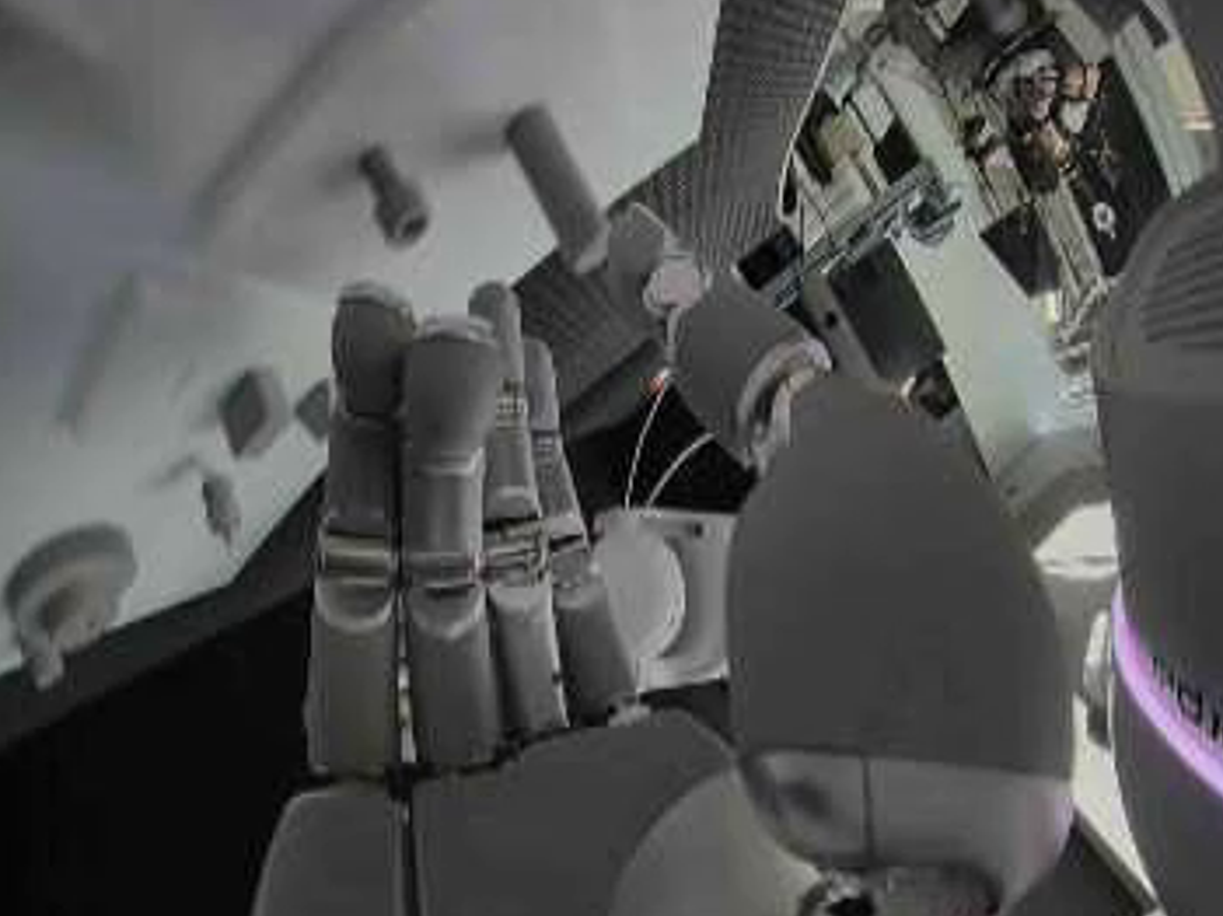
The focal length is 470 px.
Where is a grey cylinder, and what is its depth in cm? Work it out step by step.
Pixel: (578, 222)
Edges: (524, 114), (597, 265)
Apparent span = sqrt((597 - 524)**2 + (265 - 114)**2) = 168 px
Actual span ~ 4.7 cm
Distance from the camera = focal length * actual span / apparent span = 470 * 4.7 / 168 = 13.1 cm
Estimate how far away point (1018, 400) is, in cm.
276.7
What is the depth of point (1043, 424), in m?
2.796
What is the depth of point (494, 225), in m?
0.175
